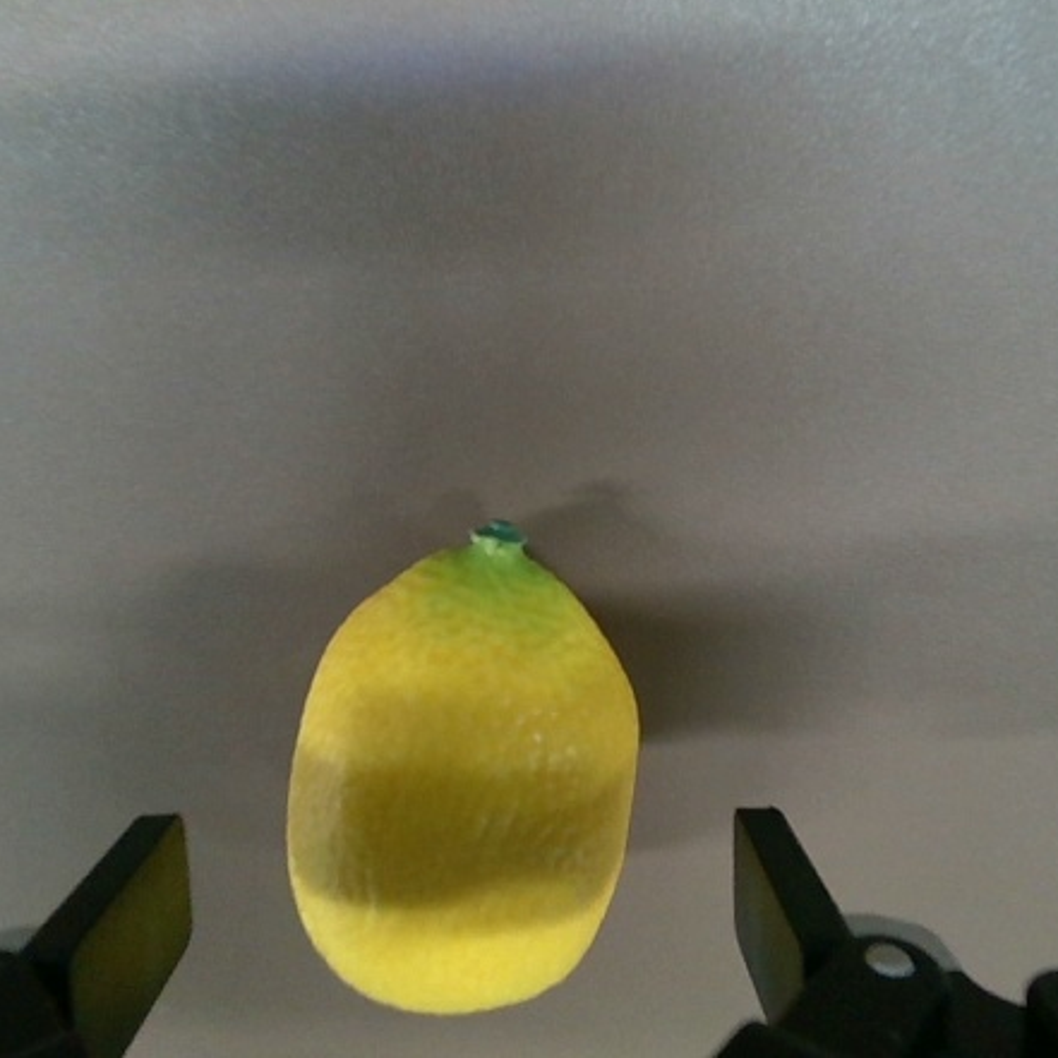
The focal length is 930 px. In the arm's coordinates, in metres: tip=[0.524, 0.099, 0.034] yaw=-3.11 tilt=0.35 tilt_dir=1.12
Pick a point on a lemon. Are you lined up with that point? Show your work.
Lemon: at (464, 800)
Spot straight below the gripper: (463, 823)
Error right in the picture ≈ 0.005 m
Error up in the picture ≈ 0.022 m
Picture right, in the arm's axes = (cos(yaw), sin(yaw)) = (cos(-3.11), sin(-3.11)) = (-1.000, -0.032)
Picture up, in the arm's axes = (-sin(yaw), cos(yaw)) = (0.032, -1.000)
Move = error right * picture right + error up * picture up = 0.005 * (-1.000, -0.032) + 0.022 * (0.032, -1.000) = (-0.004, -0.022) m
Target = tip + move = (0.524, 0.099) + (-0.004, -0.022) = (0.520, 0.077) m
Length of the move = sqrt((-0.004)^2 + (-0.022)^2) = 0.022 m
Lined up (within 0.02 m)? 0.022 >= 0.02, so no
